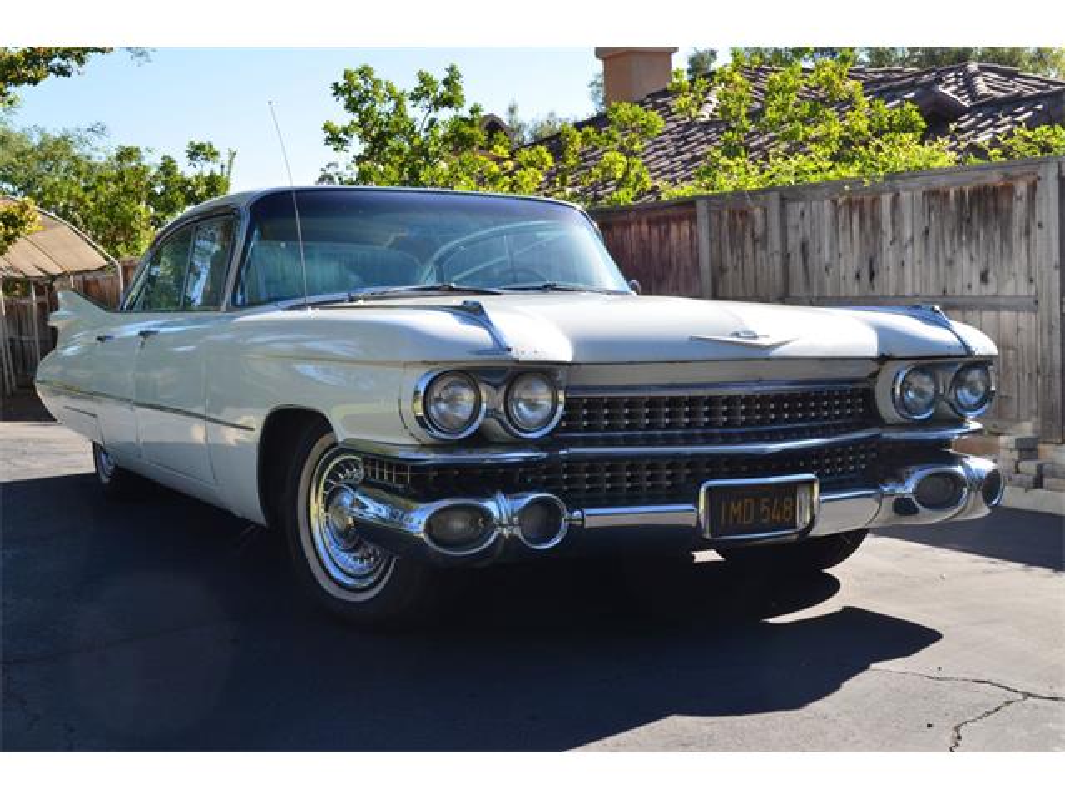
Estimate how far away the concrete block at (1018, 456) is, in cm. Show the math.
Edge pixels: (998, 456), (1037, 455)
Real size ≈ 22.9 cm
Apparent size = √((1037 - 998)² + (456 - 455)²) = 39 px
Focal length ≈ 1250 px
Depth = focal length · real size / apparent size = 1250 · 22.9 / 39 = 734.0 cm
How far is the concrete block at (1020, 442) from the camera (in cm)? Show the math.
Edge pixels: (996, 443), (1039, 444)
Real size ≈ 25.0 cm
Apparent size = √((1039 - 996)² + (444 - 443)²) = 43 px
Depth = focal length · real size / apparent size = 1250 · 25.0 / 43 = 726.7 cm
